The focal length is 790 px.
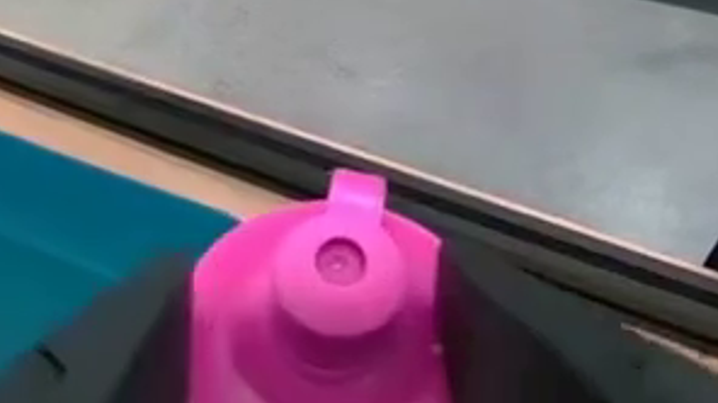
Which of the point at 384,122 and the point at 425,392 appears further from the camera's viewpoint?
the point at 384,122

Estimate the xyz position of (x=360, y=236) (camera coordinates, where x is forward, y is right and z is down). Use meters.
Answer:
(0.097, 0.000, 0.004)

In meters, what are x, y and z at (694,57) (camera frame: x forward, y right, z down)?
(1.619, 0.645, -0.286)

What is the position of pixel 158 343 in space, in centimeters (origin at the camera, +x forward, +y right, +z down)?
(8.0, -2.1, 1.5)

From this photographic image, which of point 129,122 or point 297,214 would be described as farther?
point 129,122

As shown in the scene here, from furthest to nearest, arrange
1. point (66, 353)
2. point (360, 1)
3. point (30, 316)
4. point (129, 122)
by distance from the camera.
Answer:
point (360, 1), point (129, 122), point (30, 316), point (66, 353)

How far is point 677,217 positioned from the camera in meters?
1.41

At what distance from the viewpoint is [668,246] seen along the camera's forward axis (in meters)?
1.38

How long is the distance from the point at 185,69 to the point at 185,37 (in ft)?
0.30

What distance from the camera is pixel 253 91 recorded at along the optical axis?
154.0cm

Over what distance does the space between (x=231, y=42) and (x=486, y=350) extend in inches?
62.43

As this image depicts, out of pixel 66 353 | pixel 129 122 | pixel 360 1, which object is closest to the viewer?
pixel 66 353

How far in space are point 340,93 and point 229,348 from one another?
4.797ft

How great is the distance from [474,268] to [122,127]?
0.29 meters

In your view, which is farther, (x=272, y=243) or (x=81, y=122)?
(x=81, y=122)

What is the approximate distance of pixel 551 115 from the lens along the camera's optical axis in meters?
1.52

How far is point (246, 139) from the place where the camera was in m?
0.35

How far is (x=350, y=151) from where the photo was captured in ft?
1.11

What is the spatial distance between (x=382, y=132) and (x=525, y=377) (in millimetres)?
1415

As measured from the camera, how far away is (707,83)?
1.58 metres

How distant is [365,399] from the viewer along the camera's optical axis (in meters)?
0.10

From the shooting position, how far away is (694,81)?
1582 millimetres

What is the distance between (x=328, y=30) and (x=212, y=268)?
1577 millimetres
